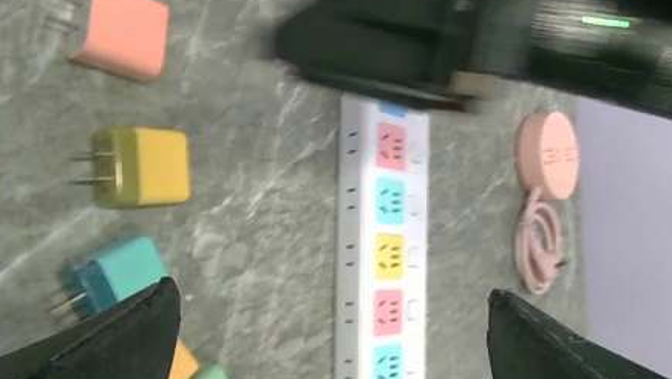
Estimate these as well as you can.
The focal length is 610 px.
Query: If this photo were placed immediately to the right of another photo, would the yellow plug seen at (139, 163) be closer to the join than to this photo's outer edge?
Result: Yes
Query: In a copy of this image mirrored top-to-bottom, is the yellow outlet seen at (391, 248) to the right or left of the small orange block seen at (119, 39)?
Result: Right
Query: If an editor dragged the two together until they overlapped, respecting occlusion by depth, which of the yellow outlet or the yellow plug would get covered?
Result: The yellow outlet
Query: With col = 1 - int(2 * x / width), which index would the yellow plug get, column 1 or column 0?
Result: Column 1
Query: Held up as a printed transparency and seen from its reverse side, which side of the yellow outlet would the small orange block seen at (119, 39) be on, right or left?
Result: Right
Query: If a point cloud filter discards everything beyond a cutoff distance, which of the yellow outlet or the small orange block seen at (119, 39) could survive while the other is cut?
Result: The small orange block
